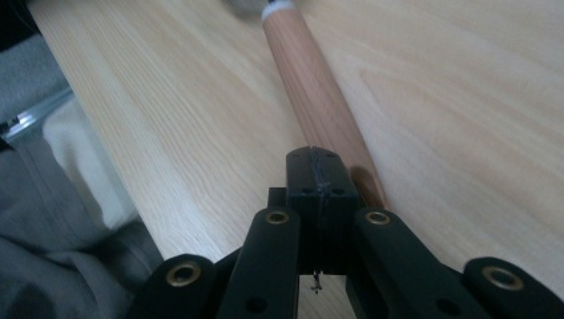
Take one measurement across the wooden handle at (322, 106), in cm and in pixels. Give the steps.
True size ≈ 2.2 cm
Opposite edges: (298, 118), (343, 97)
Apparent size = √((343 − 298)² + (118 − 97)²) = 50 px
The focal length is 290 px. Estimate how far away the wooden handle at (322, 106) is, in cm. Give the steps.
Distance from the camera = focal length × true size / apparent size = 290 × 2.2 / 50 = 12.8 cm
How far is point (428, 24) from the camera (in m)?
0.152
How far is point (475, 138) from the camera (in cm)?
12.0
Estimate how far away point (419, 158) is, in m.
0.120
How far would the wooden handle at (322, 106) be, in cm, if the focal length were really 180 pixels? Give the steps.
Distance from the camera = focal length × true size / apparent size = 180 × 2.2 / 50 = 7.9 cm
